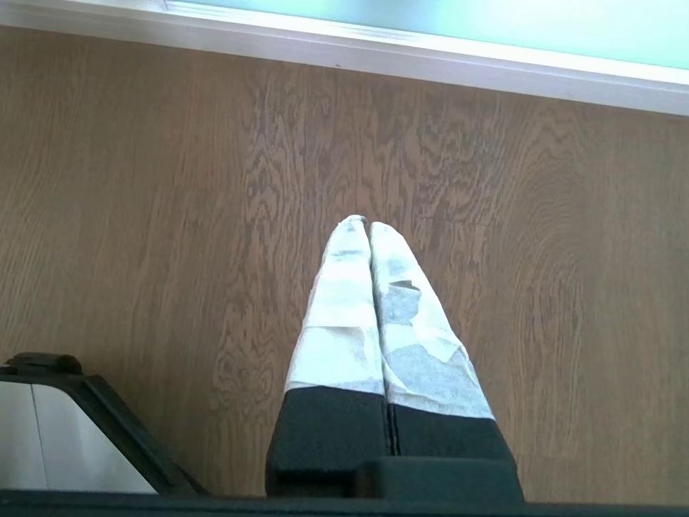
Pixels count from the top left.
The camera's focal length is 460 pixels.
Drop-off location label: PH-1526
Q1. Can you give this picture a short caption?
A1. Gripper over a wood-grain surface

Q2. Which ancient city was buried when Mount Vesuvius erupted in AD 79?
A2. Pompeii

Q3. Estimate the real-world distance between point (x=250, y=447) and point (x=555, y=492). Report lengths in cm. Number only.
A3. 44.5

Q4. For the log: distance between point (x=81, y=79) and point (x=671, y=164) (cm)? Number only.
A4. 95.3

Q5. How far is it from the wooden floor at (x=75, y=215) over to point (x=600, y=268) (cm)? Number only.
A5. 80.4

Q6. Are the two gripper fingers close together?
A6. Yes, the two fingers are nearly touching along their length.

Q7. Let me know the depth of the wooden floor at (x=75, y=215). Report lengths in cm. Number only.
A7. 66.3

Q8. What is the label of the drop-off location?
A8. PH-1526

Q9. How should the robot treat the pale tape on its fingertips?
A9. Avoid scraping or peeling it

